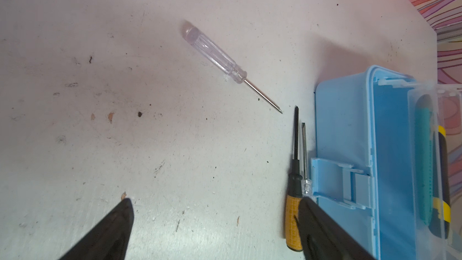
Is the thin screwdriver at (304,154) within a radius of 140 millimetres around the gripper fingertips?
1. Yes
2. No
2
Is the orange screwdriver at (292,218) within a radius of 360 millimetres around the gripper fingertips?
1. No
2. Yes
2
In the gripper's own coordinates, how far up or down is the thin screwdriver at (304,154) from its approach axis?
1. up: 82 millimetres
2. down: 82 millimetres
2
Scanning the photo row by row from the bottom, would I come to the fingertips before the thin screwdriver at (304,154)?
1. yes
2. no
1
